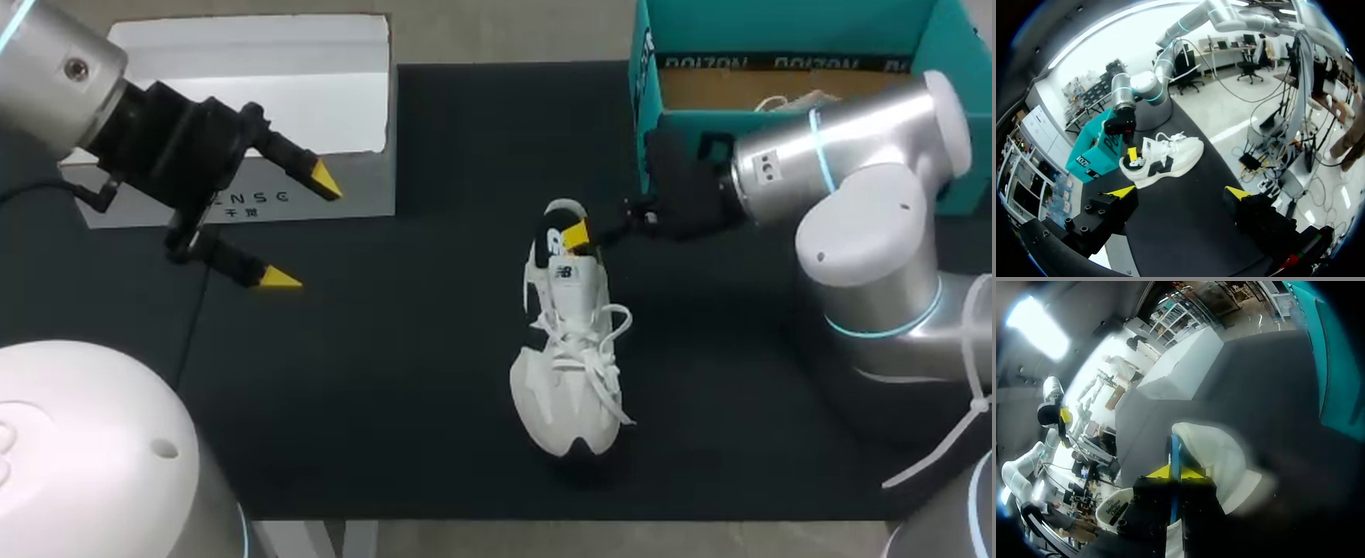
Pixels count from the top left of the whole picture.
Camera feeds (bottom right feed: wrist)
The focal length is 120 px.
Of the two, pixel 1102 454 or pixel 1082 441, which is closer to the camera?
pixel 1082 441

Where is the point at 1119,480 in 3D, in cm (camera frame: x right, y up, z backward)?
(-91.0, -94.6, -162.4)

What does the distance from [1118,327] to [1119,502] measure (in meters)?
5.334

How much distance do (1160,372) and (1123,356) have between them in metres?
4.512

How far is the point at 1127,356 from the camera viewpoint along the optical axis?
3863 mm

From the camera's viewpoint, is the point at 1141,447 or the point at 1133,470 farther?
the point at 1141,447

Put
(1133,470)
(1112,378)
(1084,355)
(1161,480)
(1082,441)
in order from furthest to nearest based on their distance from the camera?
1. (1084,355)
2. (1082,441)
3. (1112,378)
4. (1133,470)
5. (1161,480)

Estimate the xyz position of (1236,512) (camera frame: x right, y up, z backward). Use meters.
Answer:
(0.080, -0.122, -0.114)

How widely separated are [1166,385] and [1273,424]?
29.8 cm

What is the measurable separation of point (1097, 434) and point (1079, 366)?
8.079 feet

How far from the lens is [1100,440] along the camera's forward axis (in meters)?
3.131

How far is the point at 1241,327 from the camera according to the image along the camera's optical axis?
1942 millimetres

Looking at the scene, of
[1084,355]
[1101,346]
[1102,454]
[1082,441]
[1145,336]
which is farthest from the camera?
[1145,336]

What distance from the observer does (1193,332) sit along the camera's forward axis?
1.963 metres

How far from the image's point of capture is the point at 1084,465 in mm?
1686

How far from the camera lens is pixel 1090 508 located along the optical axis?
2.375m

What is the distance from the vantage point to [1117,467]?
5.436 feet

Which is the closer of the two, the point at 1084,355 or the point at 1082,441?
the point at 1082,441

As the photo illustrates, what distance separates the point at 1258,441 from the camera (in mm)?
149

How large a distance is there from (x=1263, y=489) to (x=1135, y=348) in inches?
196.69

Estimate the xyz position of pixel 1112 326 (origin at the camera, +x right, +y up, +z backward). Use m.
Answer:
(-2.460, 3.602, -3.089)

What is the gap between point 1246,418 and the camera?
185mm

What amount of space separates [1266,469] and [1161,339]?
545.7cm
